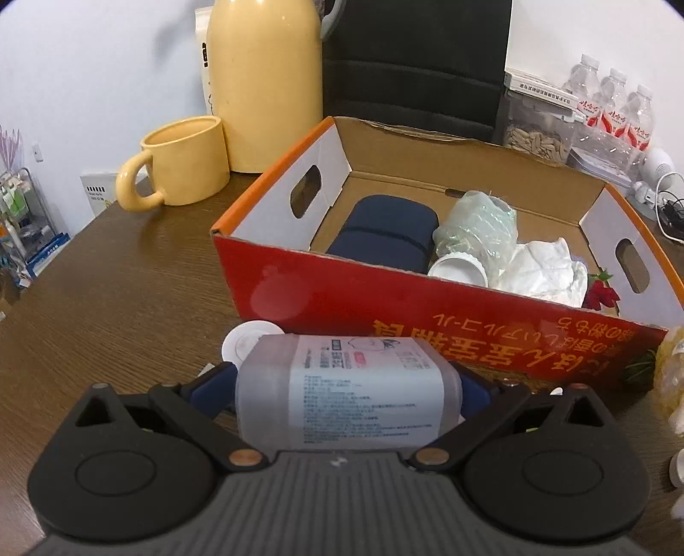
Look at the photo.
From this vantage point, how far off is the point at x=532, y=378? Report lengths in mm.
Roughly 169 mm from the viewpoint.
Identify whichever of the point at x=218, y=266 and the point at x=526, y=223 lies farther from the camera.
The point at x=526, y=223 lies farther out.
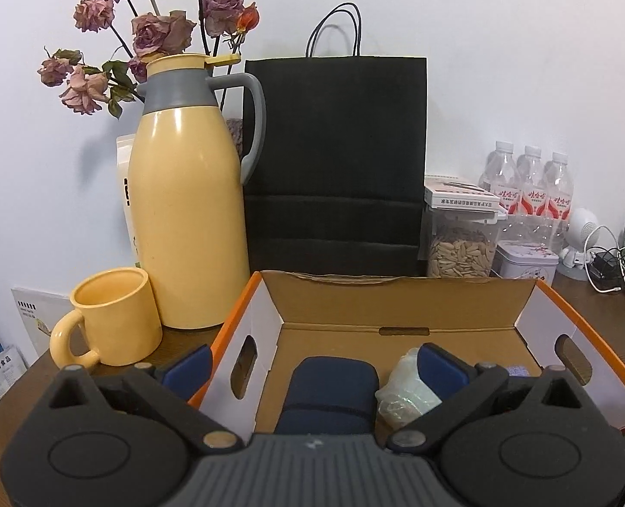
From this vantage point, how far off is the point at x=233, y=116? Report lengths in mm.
Roughly 503 mm from the viewpoint.
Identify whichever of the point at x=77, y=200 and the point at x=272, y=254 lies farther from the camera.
The point at x=77, y=200 lies farther out.
